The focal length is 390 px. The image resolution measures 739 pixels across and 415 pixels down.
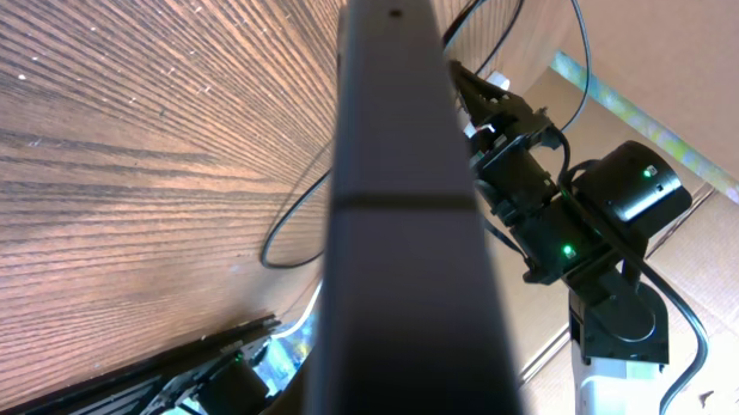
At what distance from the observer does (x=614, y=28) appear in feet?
2.242

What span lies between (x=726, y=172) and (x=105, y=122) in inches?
42.46

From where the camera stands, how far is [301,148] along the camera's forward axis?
0.286m

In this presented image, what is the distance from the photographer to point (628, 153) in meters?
0.317

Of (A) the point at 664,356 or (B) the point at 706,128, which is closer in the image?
(A) the point at 664,356

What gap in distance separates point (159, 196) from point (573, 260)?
30.2 centimetres

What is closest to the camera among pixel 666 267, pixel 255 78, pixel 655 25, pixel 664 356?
pixel 255 78

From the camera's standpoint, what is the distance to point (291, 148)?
0.274 m

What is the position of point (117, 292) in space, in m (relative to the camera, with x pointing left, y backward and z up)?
(0.156, -0.239, -0.052)

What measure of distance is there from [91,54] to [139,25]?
18mm

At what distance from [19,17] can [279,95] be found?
0.402 feet

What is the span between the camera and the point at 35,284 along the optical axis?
0.183 meters

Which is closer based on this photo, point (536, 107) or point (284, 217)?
point (284, 217)

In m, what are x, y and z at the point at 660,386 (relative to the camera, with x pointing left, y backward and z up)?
(-0.228, -0.301, -0.141)

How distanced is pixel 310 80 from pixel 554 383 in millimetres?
211

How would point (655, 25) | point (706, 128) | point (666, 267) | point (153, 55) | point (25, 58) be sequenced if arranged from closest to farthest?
1. point (25, 58)
2. point (153, 55)
3. point (655, 25)
4. point (706, 128)
5. point (666, 267)

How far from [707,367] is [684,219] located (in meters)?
0.314

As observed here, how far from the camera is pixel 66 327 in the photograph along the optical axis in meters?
0.224

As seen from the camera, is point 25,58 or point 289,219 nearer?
point 25,58

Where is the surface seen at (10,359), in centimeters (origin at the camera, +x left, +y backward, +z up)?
(19.3, -20.7, -8.1)

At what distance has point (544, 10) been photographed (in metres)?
0.518

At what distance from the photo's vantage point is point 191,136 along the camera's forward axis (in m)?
0.192

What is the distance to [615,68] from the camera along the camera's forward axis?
780 millimetres
